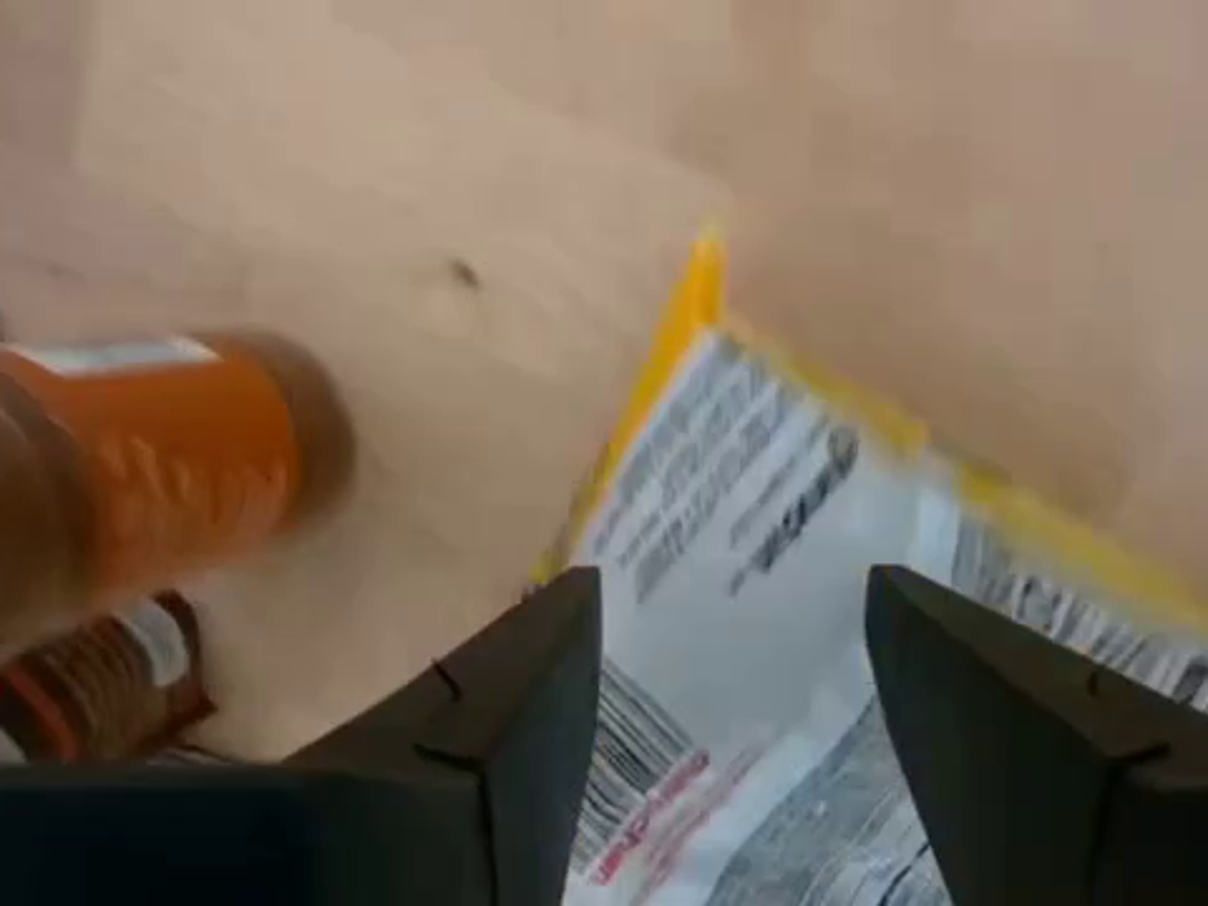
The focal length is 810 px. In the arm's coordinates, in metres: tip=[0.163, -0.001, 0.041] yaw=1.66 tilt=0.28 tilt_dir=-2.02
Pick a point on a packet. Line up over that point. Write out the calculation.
Packet: pixel (814, 617)
Spot straight below the gripper: (742, 567)
Error right in the picture ≈ 0.010 m
Error up in the picture ≈ -0.007 m
Picture right, in the arm's axes = (cos(yaw), sin(yaw)) = (cos(1.66), sin(1.66)) = (-0.089, 0.996)
Picture up, in the arm's axes = (-sin(yaw), cos(yaw)) = (-0.996, -0.089)
Move = error right × picture right + error up × picture up = 0.010 × (-0.089, 0.996) + (-0.007) × (-0.996, -0.089) = (0.006, 0.011) m
Target = tip + move = (0.163, -0.001) + (0.006, 0.011) = (0.169, 0.010) m
Length of the move = √(0.006² + 0.011²) = 0.013 m
Lined up before the move (within 0.02 m)? 0.013 < 0.02, so yes
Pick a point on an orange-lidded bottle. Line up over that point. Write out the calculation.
Orange-lidded bottle: pixel (122, 466)
Spot straight below the gripper: (742, 567)
Error right in the picture ≈ -0.090 m
Error up in the picture ≈ 0.015 m
Picture right, in the arm's axes = (cos(yaw), sin(yaw)) = (cos(1.66), sin(1.66)) = (-0.089, 0.996)
Picture up, in the arm's axes = (-sin(yaw), cos(yaw)) = (-0.996, -0.089)
Move = error right × picture right + error up × picture up = -0.090 × (-0.089, 0.996) + 0.015 × (-0.996, -0.089) = (-0.007, -0.091) m
Target = tip + move = (0.163, -0.001) + (-0.007, -0.091) = (0.156, -0.092) m
Length of the move = √((-0.007)² + (-0.091)²) = 0.091 m
Lined up before the move (within 0.02 m)? 0.091 ≥ 0.02, so no
